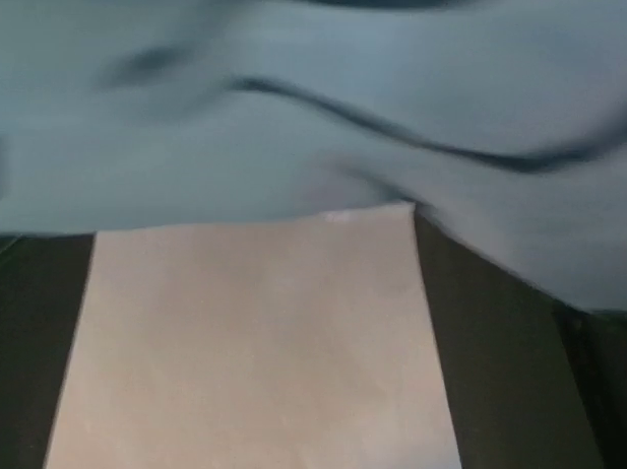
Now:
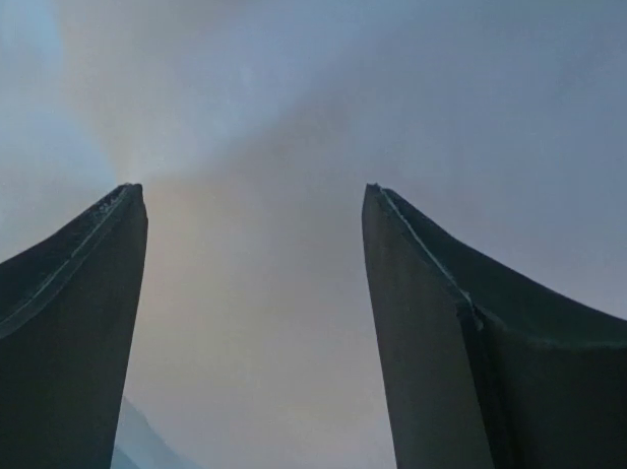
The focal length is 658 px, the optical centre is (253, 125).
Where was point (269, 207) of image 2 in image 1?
hidden
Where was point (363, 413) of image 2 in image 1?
[175, 467]
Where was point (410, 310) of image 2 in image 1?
on the gripper
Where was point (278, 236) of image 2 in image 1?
hidden
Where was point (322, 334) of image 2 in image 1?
[106, 413]
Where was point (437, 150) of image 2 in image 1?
[112, 233]
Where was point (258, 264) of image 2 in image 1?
hidden
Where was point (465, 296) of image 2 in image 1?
on the gripper
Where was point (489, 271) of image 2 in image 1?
on the gripper
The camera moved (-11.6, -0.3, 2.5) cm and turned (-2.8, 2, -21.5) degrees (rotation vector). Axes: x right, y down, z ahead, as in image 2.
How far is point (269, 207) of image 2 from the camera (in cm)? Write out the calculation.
Match in image 1: hidden, so can't triangulate
Depth ≈ 20.2 cm
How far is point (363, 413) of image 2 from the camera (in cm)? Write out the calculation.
Match in image 1: (175, 467)
Lens distortion: small
Corrected for the turn = (175, 467) rotated by (2.8, -2, 21.5) degrees = (42, 375)
Parallax in x = 42 − 363 = -321 px
Pixels from centre = 42 − 253 = -211 px
Depth = (focal length × move right − pixels from centre × move ahead) ÷ parallax = (658 × (-11.6) − (-211) × 2.5) ÷ (-321) = (-7632.8 − (-527.5)) ÷ (-321) = -7105.3 ÷ (-321) = 22.1 cm
